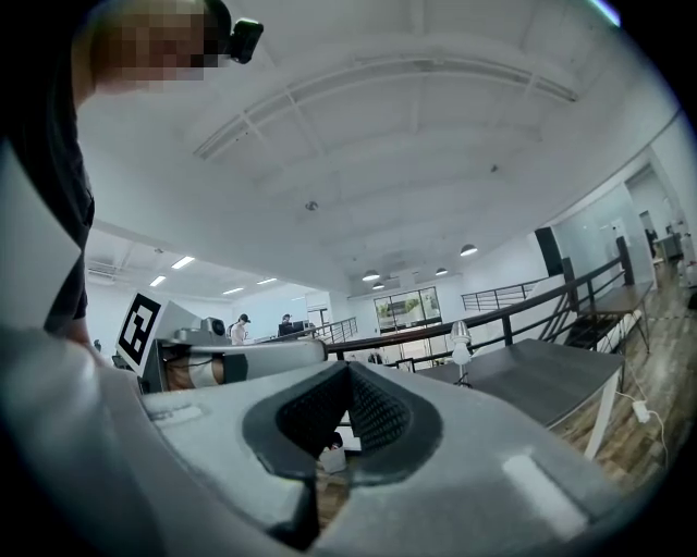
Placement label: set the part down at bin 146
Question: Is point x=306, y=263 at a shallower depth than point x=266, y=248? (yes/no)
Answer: no

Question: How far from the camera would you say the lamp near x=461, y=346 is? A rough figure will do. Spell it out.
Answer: thirty-nine centimetres

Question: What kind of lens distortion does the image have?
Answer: Strong fisheye distortion

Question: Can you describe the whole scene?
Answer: A gripper with dark textured pads fills the foreground, and a person whose face is pixelated stands at the upper left near a black-and-white square marker. Behind it is a large white room with a dark railing, a dark-topped table, wood-look flooring and ceiling lights. A few other people can be seen in the background.

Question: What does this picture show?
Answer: It is a fisheye view from a gripper-mounted camera, with the gripper's jaws in front and a bright white indoor space with railings and tables beyond.

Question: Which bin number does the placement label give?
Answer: Bin 146

